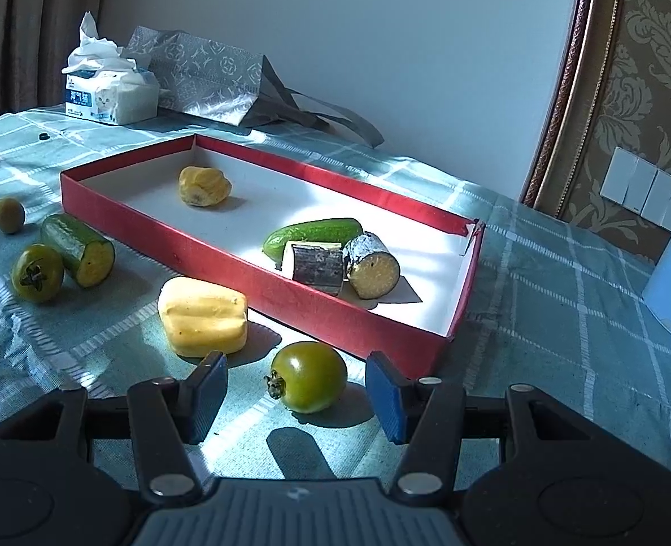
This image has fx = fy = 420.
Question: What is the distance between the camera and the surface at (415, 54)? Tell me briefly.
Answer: About 28.2 inches from the camera.

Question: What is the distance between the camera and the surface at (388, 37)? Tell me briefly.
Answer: About 28.4 inches from the camera.

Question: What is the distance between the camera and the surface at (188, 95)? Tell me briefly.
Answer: About 23.0 inches from the camera.

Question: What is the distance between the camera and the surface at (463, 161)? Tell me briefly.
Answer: About 29.8 inches from the camera.

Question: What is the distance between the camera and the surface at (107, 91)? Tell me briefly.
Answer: About 19.4 inches from the camera.

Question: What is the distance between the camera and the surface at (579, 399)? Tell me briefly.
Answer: About 9.5 inches from the camera.

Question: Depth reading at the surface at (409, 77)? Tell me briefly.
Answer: About 29.1 inches.

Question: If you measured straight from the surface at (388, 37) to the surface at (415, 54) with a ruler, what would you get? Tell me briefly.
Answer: Approximately 2.6 inches.

